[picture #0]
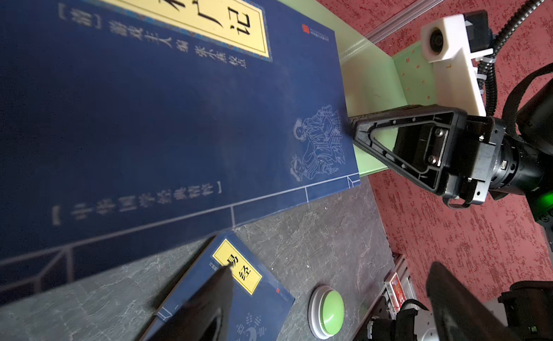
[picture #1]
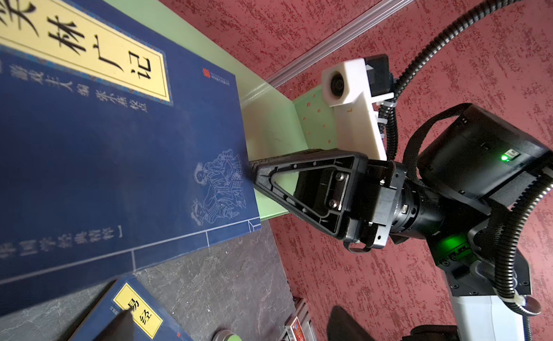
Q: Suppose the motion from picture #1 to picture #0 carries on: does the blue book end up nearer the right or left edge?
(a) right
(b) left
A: a
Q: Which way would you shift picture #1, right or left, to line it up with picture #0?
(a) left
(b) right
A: b
